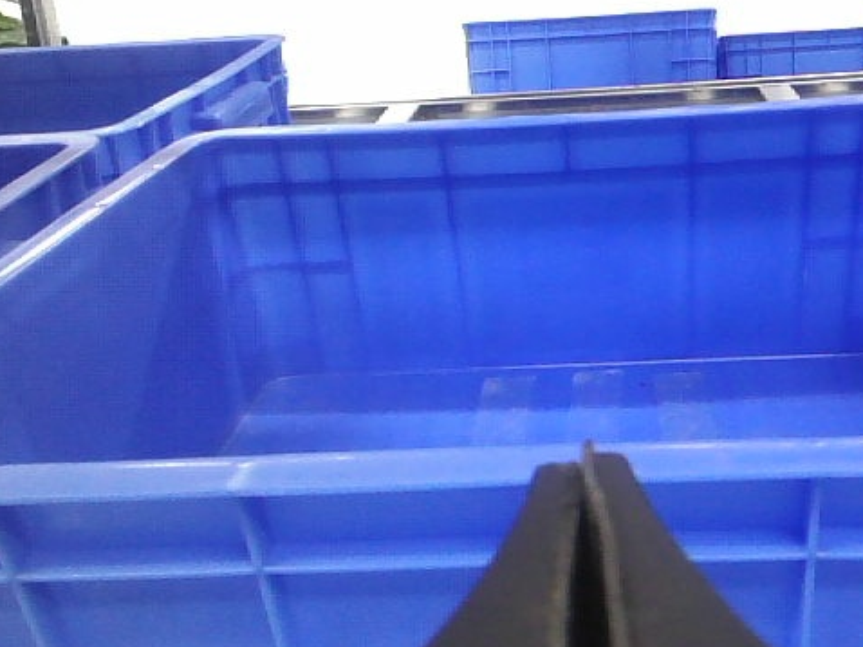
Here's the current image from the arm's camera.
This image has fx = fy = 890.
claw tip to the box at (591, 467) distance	12 mm
